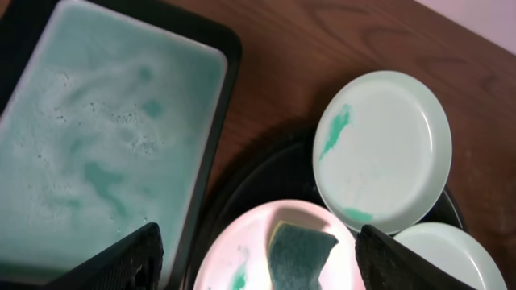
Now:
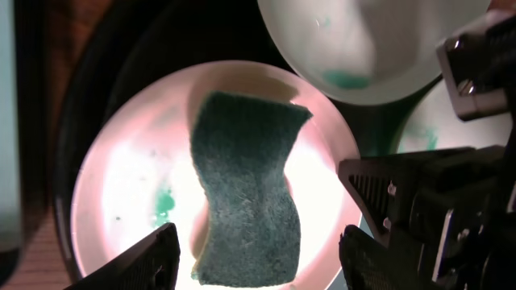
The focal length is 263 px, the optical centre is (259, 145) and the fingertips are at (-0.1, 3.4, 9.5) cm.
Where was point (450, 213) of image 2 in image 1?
out of view
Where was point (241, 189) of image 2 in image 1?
[297, 287]
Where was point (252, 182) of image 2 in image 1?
[304, 283]
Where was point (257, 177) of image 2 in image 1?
[307, 280]
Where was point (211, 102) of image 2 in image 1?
[284, 231]
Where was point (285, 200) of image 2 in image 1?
out of view
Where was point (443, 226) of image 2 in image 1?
out of view
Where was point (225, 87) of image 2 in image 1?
[289, 218]
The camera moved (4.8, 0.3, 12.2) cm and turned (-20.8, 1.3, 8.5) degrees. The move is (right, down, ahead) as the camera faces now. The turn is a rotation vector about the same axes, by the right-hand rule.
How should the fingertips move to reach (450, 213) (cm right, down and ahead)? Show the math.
In image 1: out of view, so can't triangulate
Estimated depth ≈ 9.9 cm
Right of the camera = (x - centre x) · depth / focal length = (450 - 259) · 9.9 / 263 = 7.2 cm
Down from the camera = (y - centre y) · depth / focal length = (213 - 145) · 9.9 / 263 = 2.6 cm
Offset = (right, down, depth) - fingertips = (7.2, 2.6, 9.9) - (-0.1, 3.4, 9.5) = (7.3, -0.8, 0.4) cm
Between the fingers? no
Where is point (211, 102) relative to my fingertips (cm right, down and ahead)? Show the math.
In image 1: (284, 231)
Lens distortion: small
Without the rotation = (284, 231) rotated by (20.8, -1.3, -8.5) degrees = (282, 129)
Parallax in x = 282 - 211 = 71 px
Pixels from centre = 282 - 259 = 23 px
Depth = (focal length · move right - pixels from centre · move ahead) / parallax = (263 · 4.8 - 23 · 12.2) / 71 = (1262.4 - 280.6) / 71 = 981.8 / 71 = 13.8 cm
Right of the camera = (x - centre x) · depth / focal length = (211 - 259) · 13.8 / 263 = -2.5 cm
Down from the camera = (y - centre y) · depth / focal length = (102 - 145) · 13.8 / 263 = -2.3 cm
Offset = (right, down, depth) - fingertips = (-2.5, -2.3, 13.8) - (-0.1, 3.4, 9.5) = (-2.4, -5.7, 4.3) cm
Between the fingers? no
